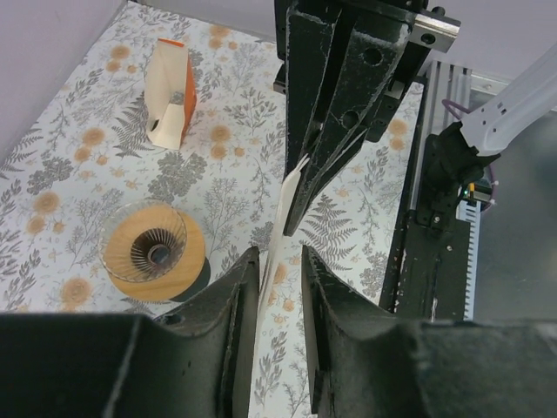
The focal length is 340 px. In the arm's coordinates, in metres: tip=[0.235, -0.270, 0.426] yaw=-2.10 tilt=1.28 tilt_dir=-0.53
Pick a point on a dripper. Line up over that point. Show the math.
Dripper: at (155, 252)
Going straight down, the gripper lands at: (276, 330)
Gap right in the picture: about -0.155 m
Gap up in the picture: about 0.082 m
Picture right, in the arm's axes = (cos(yaw), sin(yaw)) = (cos(-2.10), sin(-2.10)) = (-0.505, -0.863)
Picture up, in the arm's axes = (-sin(yaw), cos(yaw)) = (0.863, -0.505)
Move = gap right * picture right + gap up * picture up = -0.155 * (-0.505, -0.863) + 0.082 * (0.863, -0.505) = (0.149, 0.092) m
New position = tip + move = (0.235, -0.270) + (0.149, 0.092) = (0.384, -0.178) m
Length of the move = sqrt(0.149^2 + 0.092^2) = 0.175 m
Lined up already (within 0.02 m)? 0.175 >= 0.02, so no
